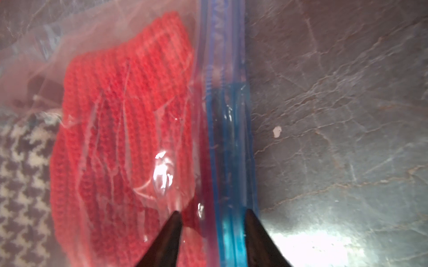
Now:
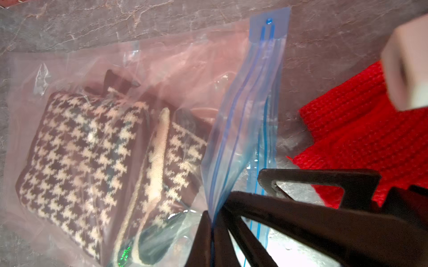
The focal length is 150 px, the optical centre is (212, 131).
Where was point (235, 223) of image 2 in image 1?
moved
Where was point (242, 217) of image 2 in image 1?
moved
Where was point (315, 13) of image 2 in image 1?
out of view
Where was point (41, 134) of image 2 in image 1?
out of view
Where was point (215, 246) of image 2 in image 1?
on the gripper
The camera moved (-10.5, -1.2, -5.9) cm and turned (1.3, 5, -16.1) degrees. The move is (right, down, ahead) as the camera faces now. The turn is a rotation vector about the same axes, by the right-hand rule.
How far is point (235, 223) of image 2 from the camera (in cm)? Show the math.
Match in image 1: it moved, so can't triangulate
Depth ~ 8.5 cm
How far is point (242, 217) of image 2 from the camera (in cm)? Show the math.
Match in image 1: it moved, so can't triangulate
Depth ~ 8.9 cm
